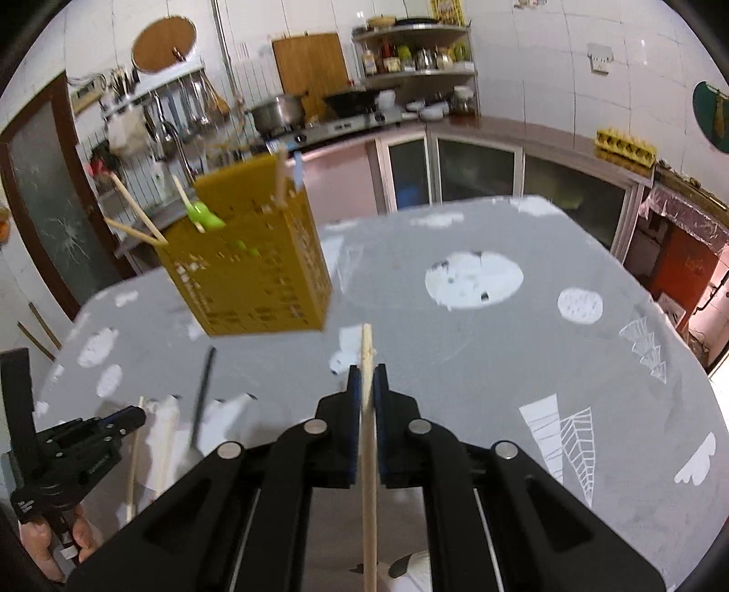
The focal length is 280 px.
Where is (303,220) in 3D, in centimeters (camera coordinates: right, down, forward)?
(-5.6, -7.1, 24.4)

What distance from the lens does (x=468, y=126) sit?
1.08 metres

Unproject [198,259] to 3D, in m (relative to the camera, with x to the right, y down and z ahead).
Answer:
(-0.155, -0.037, 0.227)

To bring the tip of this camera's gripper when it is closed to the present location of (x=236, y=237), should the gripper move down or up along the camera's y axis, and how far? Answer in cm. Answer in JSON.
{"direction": "up", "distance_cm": 8.8}

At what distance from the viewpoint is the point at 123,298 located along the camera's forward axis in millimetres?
414

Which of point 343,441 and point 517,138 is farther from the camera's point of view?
point 517,138

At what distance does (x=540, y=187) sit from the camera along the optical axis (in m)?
0.94

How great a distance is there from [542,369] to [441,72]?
68.98 inches

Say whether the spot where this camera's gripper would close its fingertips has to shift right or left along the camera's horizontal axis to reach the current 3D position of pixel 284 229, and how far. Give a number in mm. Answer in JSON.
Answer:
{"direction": "left", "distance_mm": 64}

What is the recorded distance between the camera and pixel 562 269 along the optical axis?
0.28 m

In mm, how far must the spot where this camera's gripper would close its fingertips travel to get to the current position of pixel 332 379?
111

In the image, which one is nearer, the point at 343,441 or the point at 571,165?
the point at 343,441

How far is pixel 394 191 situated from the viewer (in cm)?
134.7

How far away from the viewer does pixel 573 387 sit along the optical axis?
0.571 feet

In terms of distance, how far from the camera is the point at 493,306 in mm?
258

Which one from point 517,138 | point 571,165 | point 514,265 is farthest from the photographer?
point 517,138

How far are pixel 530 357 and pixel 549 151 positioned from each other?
3.261ft

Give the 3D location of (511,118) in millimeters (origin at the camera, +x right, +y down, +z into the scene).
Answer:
(892, -1101, 1281)

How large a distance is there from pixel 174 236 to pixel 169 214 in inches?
33.41

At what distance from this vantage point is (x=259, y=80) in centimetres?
111.6

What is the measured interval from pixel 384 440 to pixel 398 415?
0.035ft

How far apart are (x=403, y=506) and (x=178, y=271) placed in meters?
0.28

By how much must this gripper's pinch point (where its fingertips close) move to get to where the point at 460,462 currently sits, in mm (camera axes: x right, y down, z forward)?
(22, 3, -73)

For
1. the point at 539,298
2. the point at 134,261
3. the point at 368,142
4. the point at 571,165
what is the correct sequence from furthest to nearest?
1. the point at 368,142
2. the point at 134,261
3. the point at 571,165
4. the point at 539,298

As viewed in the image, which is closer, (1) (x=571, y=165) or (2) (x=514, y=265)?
(2) (x=514, y=265)

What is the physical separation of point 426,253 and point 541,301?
149 mm

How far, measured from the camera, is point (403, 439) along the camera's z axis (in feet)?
0.24
